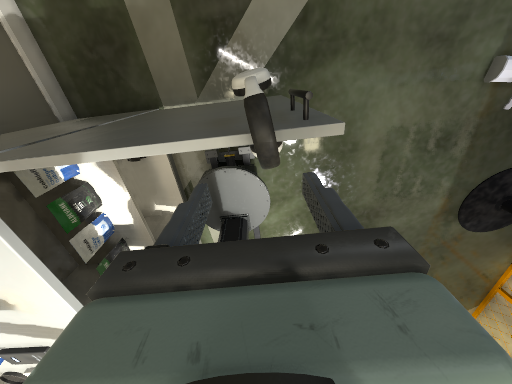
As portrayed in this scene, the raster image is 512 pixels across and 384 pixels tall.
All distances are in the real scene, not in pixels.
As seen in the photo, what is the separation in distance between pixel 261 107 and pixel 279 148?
0.148m

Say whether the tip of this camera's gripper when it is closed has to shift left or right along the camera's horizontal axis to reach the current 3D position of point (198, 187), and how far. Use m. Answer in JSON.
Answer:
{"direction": "left", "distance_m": 0.045}

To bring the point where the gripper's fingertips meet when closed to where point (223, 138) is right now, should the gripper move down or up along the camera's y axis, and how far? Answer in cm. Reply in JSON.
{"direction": "up", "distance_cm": 7.7}

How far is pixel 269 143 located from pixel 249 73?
5.56 inches

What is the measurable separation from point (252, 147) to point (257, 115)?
144 mm

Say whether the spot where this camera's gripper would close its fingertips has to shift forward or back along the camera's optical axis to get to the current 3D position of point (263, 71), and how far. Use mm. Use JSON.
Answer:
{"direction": "forward", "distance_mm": 166}

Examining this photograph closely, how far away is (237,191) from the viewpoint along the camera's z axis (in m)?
1.005

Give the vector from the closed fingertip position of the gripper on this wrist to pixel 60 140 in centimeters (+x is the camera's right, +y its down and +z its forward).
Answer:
(-43.2, -11.1, 26.4)

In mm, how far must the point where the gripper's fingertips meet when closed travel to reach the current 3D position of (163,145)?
203

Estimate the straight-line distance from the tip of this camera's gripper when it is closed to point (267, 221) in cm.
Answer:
126.2

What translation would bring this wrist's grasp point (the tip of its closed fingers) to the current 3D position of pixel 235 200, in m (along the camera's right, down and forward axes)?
(-0.109, 0.048, 0.868)

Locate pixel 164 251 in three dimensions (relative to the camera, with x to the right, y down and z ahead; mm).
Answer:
(-36, 24, 77)

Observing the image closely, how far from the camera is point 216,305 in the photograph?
54mm

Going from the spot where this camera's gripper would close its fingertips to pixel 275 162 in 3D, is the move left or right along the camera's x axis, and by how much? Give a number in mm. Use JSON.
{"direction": "right", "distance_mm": 32}

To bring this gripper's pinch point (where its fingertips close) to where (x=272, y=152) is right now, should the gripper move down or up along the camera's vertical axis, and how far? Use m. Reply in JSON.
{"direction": "up", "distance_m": 0.057}

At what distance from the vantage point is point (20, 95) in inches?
32.15

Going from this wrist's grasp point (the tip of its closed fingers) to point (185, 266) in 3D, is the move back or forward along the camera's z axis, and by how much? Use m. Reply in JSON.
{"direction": "back", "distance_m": 0.095}

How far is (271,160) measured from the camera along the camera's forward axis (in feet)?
1.014

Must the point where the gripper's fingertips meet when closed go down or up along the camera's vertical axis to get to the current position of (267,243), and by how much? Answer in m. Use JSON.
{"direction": "down", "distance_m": 0.023}

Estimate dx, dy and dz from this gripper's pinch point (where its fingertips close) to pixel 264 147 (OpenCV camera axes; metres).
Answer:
(0.013, -0.063, 0.122)
